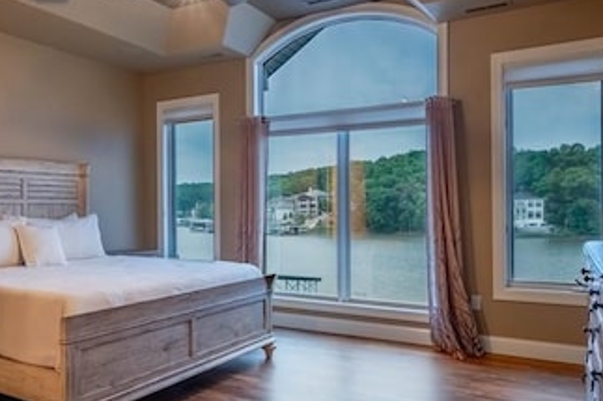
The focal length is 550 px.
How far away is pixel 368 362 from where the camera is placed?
4.24m

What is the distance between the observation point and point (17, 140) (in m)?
4.63

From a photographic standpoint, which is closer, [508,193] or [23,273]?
[23,273]

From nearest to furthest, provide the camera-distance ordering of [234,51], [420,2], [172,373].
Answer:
1. [172,373]
2. [420,2]
3. [234,51]

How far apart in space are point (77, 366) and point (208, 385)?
1.17 m

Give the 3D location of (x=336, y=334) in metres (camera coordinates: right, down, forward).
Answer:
(0.29, 1.24, 5.13)

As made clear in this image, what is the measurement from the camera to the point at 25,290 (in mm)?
2746

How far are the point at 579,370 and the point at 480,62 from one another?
8.01ft

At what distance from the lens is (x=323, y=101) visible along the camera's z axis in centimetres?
541

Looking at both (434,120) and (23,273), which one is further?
(434,120)

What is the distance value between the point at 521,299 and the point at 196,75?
3.75 metres

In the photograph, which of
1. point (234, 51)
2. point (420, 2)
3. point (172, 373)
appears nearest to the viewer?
point (172, 373)

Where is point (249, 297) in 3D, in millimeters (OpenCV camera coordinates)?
(-412, 733, 4084)

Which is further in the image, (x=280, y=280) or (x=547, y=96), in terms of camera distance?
(x=280, y=280)

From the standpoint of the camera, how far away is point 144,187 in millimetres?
6099

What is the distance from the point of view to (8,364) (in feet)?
8.98

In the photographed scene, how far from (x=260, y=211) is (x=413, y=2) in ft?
7.41

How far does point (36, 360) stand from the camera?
2614mm

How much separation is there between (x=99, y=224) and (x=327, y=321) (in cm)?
253

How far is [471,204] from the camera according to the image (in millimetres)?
4745

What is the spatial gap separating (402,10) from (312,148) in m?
1.46

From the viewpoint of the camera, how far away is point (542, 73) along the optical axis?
15.2ft

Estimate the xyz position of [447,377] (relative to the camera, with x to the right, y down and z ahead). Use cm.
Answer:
(97, 123, 395)
